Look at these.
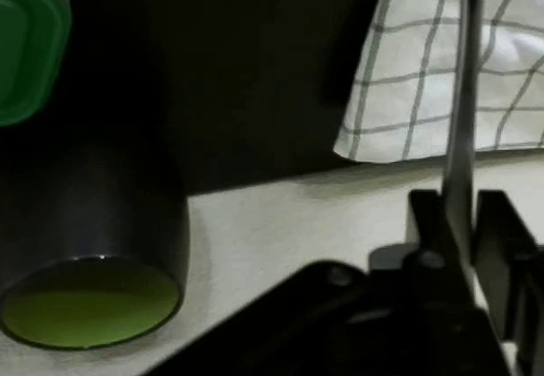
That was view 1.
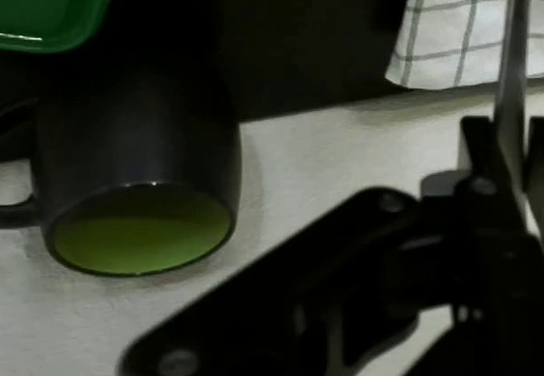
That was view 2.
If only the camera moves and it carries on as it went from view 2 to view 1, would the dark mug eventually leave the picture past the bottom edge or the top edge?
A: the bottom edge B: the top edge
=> A
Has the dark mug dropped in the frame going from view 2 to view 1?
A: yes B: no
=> A
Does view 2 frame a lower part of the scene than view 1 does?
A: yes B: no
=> A
